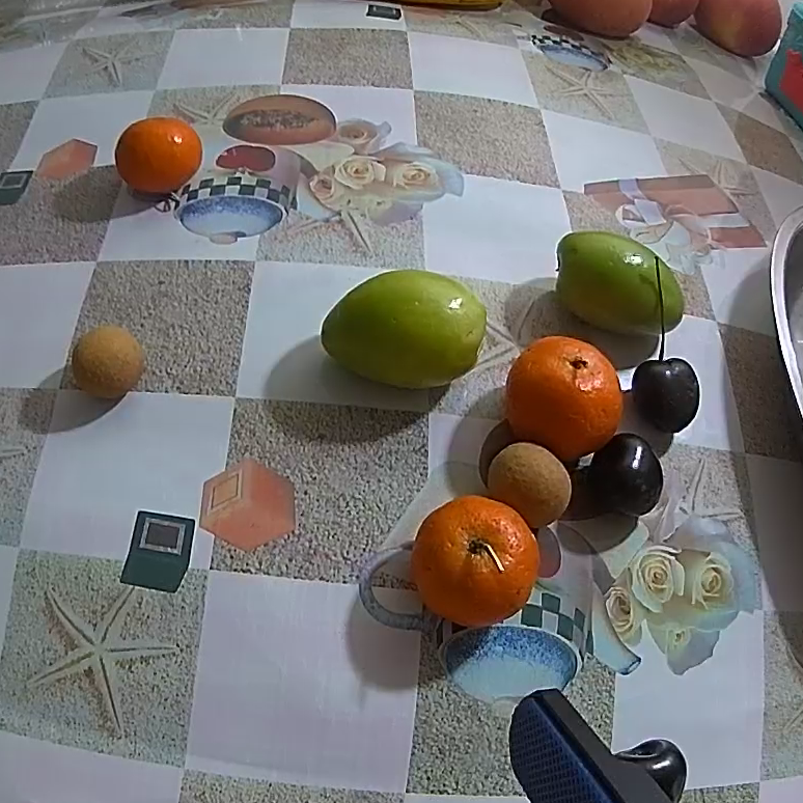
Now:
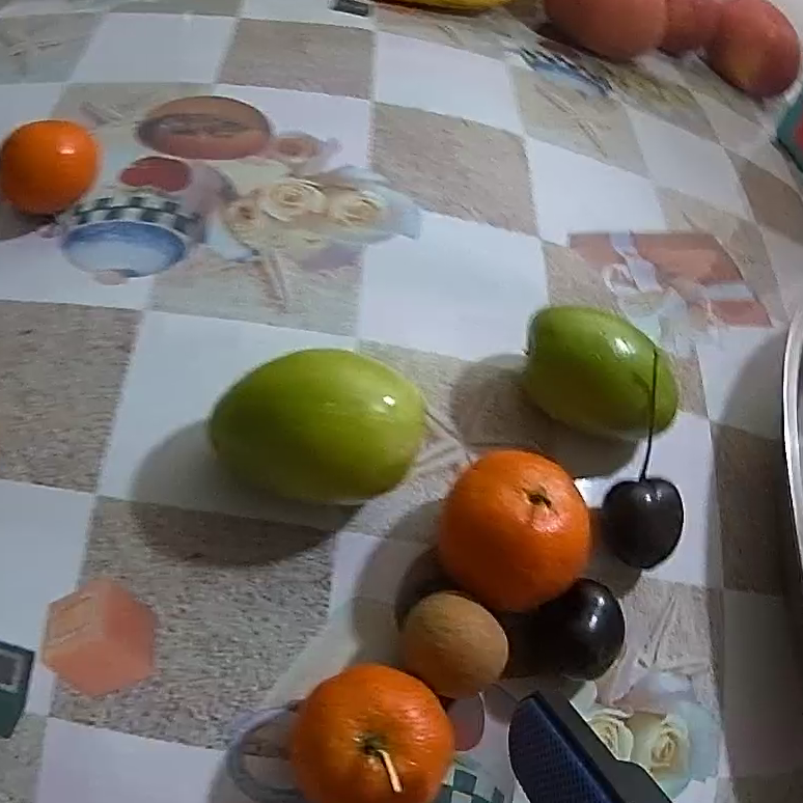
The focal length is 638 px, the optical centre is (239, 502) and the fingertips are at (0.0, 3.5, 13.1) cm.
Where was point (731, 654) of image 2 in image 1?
[760, 507]
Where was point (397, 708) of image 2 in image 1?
[492, 518]
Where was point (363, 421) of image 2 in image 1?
[441, 314]
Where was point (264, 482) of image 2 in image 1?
[368, 372]
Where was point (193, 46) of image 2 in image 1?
[257, 54]
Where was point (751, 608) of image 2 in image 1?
[772, 470]
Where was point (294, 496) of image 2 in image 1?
[393, 382]
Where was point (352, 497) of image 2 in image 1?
[437, 378]
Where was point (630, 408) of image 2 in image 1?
[643, 305]
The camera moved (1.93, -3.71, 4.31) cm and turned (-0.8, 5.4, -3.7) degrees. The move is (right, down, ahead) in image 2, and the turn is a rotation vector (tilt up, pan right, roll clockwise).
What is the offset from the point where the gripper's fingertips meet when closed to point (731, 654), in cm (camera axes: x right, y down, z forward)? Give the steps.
Match in image 1: (760, 507)
Lens distortion: too large to triangulate
Estimated depth ≈ 15.3 cm
Right of the camera ≈ 15.5 cm
Down from the camera ≈ 4.8 cm
From the fingertips = (right, down, depth) - fingertips = (15.5, 4.8, 15.3) - (0.0, 3.5, 13.1) = (15.5, 1.3, 2.2) cm
Would the fingertips close on that exact spot? no
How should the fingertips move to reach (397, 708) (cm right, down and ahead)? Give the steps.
Match in image 1: (492, 518)
Lens distortion: small
Without the rotation = (492, 518) rotated by (0.8, -5.4, 3.7) degrees = (423, 523)
Parallax in y = 523 - 708 = -185 px
Pixels from centre = 523 - 502 = 21 px
Depth = (focal length * move down - pixels from centre * move ahead) / parallax = (638 * (-3.71) - 21 * 4.31) / (-185) = (-2366.98 - 90.51) / (-185) = -2457.49 / (-185) = 13.3 cm
Right of the camera ≈ 3.5 cm
Down from the camera ≈ 4.6 cm
From the fingertips = (right, down, depth) - fingertips = (3.5, 4.6, 13.3) - (0.0, 3.5, 13.1) = (3.5, 1.1, 0.2) cm
Would the fingertips close on that exact spot? maybe
